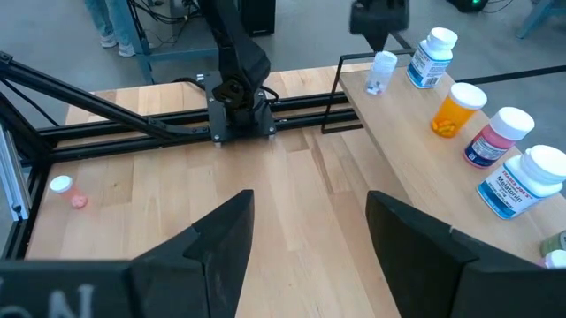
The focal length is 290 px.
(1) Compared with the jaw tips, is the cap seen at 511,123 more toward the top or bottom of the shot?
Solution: top
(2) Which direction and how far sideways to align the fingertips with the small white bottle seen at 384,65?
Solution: right by 14 cm
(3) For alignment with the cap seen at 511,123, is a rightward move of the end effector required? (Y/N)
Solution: Y
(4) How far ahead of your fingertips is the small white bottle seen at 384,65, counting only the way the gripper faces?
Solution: about 35 cm
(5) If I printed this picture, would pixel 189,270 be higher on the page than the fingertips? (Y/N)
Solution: N
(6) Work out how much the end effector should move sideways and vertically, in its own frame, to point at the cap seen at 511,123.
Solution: right by 25 cm, down by 2 cm
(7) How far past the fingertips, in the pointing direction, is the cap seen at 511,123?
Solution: about 22 cm
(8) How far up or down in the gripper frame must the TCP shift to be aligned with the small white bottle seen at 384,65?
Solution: up by 3 cm
